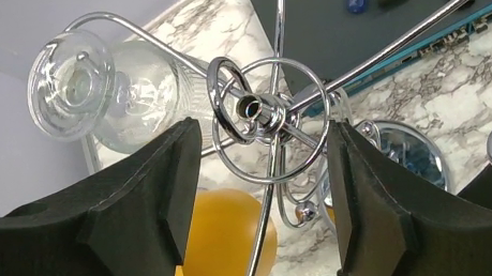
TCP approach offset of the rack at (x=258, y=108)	0.013m.
